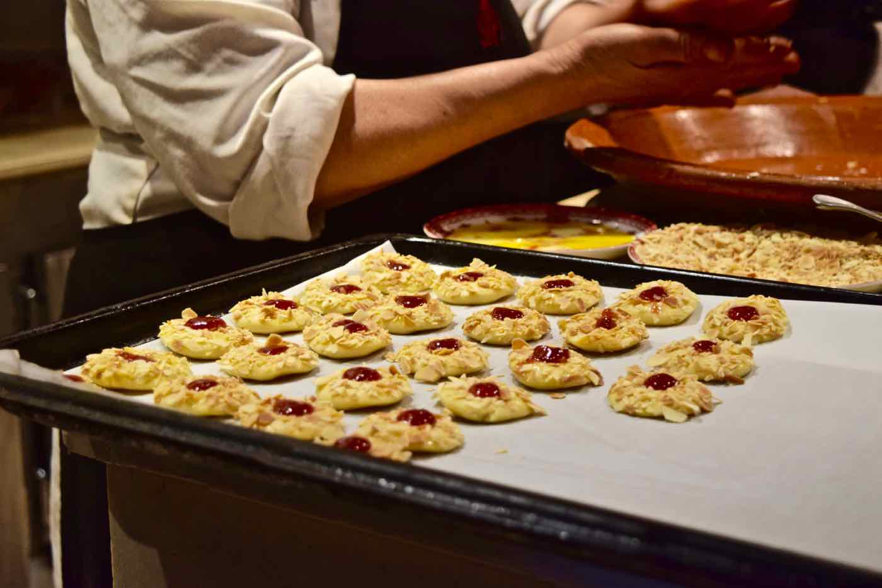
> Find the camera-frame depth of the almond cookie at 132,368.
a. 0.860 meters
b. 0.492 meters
a
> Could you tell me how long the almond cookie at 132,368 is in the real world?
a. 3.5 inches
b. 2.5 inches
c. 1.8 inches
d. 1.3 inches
b
